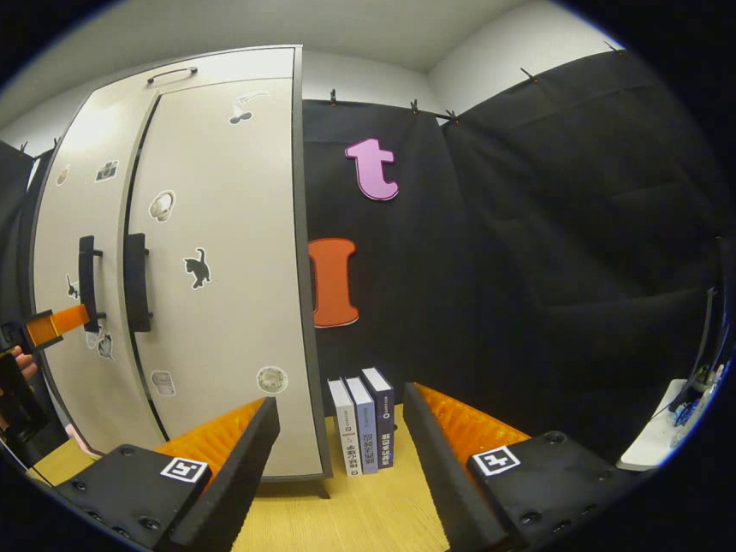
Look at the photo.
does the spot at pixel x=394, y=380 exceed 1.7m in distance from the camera no
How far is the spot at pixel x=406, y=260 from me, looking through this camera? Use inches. That's 34.5in.
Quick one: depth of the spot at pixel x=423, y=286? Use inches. Roughly 34.8in from the viewpoint.
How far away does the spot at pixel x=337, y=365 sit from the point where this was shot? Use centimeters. The camera is 79.6cm from the spot at pixel x=337, y=365.
